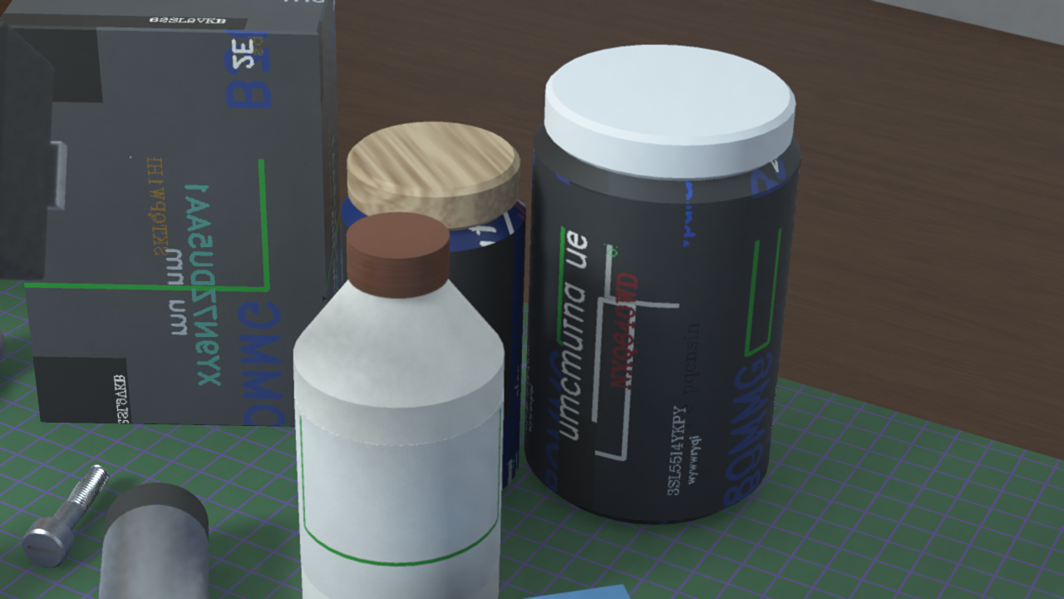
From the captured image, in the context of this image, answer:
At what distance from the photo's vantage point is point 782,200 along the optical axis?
0.597 metres

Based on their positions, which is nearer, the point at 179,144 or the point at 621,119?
the point at 621,119

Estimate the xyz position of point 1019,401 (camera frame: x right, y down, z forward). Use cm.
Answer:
(54.5, 11.4, 209.4)

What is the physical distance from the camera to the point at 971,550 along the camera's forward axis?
0.635 m

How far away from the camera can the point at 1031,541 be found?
0.640m

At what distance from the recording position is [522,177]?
2571 millimetres

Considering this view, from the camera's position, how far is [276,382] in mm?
680

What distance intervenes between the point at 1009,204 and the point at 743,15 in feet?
2.511

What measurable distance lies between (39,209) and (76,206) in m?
0.263

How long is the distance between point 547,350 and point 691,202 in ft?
0.265

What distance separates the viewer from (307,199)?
2.115ft

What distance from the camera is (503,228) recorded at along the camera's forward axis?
1.969 ft

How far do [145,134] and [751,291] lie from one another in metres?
0.210

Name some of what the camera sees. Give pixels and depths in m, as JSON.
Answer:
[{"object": "jar", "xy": [658, 279], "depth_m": 0.590}]

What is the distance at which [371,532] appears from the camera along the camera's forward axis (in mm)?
558

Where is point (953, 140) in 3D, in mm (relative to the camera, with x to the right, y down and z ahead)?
(613, -231, 2723)

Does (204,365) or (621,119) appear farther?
(204,365)

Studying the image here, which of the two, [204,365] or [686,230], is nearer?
[686,230]
